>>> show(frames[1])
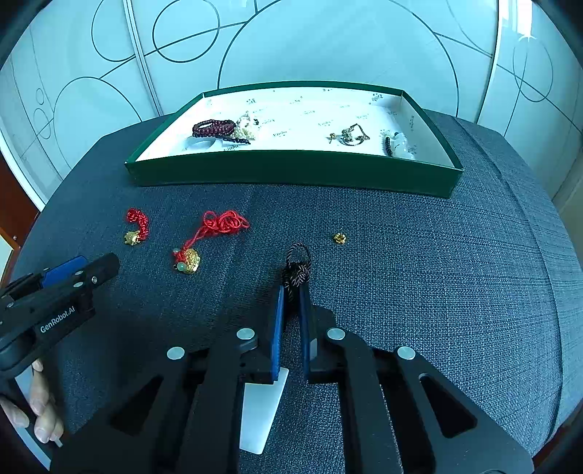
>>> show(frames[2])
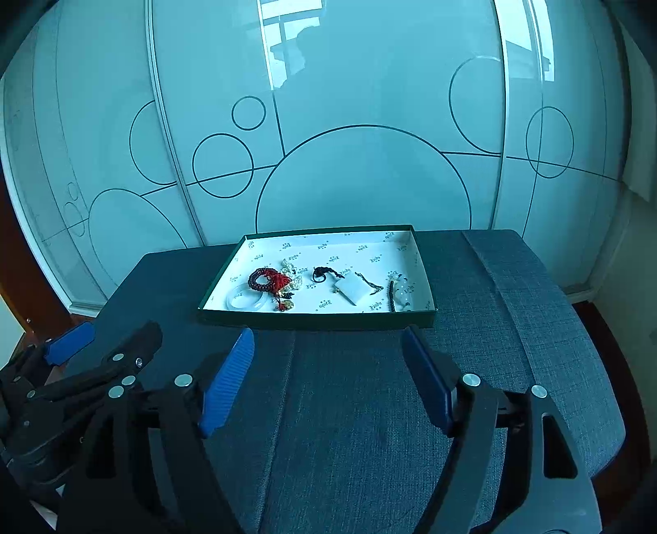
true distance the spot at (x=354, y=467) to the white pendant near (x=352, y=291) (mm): 240
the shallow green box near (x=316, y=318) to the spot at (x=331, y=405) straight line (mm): 109
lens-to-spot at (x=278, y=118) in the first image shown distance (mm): 272
